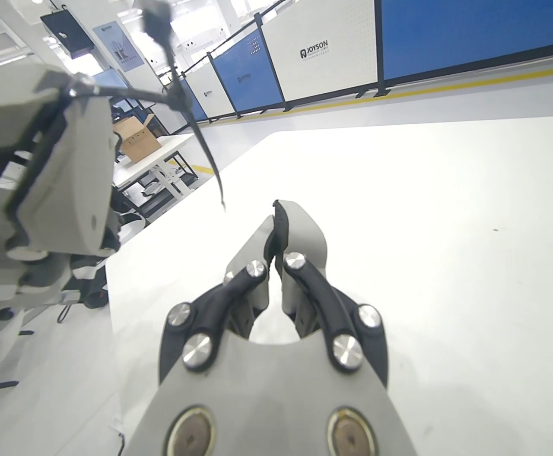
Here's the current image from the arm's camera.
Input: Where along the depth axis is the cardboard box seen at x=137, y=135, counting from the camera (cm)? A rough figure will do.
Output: 131 cm
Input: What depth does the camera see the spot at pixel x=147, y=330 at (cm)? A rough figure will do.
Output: 26 cm
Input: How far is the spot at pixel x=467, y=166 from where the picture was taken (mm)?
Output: 255 mm
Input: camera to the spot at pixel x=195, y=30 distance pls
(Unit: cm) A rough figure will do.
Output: 391 cm
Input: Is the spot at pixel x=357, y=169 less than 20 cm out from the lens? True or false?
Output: False
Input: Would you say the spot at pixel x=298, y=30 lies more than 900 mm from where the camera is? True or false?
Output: True
